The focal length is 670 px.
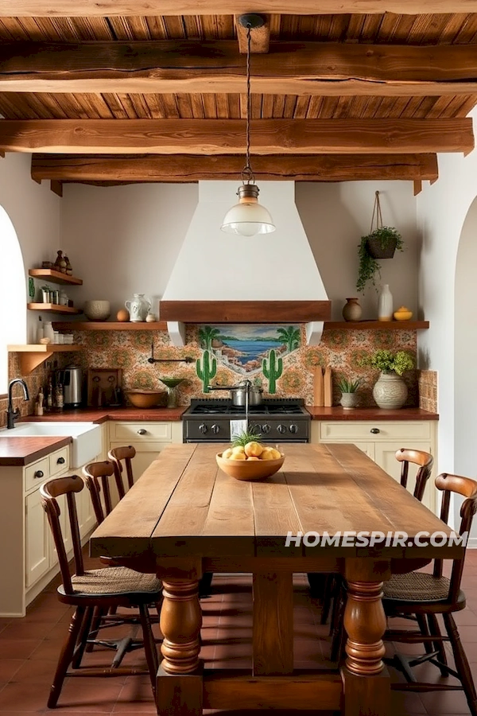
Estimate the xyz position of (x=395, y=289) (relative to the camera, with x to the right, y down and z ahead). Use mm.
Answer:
(1378, -604, 5844)

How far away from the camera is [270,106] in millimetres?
4234

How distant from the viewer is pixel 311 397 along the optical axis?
5.84m

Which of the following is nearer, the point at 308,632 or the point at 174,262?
the point at 308,632

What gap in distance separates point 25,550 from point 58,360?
2.60 meters

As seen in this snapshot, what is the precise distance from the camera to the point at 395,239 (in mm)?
5535

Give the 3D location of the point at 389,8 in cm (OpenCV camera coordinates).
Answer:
(64, -148, 281)

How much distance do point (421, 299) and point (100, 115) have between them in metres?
3.01

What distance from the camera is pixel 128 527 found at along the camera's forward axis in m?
2.20

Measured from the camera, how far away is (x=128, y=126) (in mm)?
4395

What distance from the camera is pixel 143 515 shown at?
237 cm

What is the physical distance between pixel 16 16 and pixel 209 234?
2.57 meters

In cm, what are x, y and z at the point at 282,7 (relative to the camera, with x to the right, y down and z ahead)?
(19, -148, 282)

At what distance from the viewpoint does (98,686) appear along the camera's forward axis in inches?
108

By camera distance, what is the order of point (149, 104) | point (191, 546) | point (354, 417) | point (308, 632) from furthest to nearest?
point (354, 417)
point (149, 104)
point (308, 632)
point (191, 546)

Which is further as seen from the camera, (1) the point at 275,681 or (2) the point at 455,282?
(2) the point at 455,282

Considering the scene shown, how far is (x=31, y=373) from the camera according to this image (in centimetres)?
512

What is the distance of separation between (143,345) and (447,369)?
2.59 m

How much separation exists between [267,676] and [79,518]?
94.0 inches

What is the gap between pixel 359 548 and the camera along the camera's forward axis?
209 centimetres

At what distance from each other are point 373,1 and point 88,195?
142 inches

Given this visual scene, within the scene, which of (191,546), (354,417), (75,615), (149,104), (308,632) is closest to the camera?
(191,546)

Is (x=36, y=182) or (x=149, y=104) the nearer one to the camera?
(x=149, y=104)
